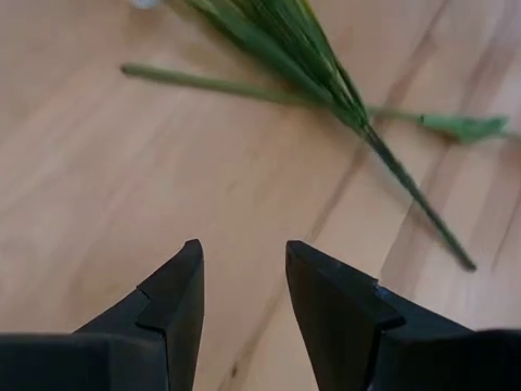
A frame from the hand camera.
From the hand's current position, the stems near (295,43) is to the right.
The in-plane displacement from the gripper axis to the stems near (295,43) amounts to 1.4 in right and 2.7 in up.
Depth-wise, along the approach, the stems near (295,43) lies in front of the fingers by 4.3 in.
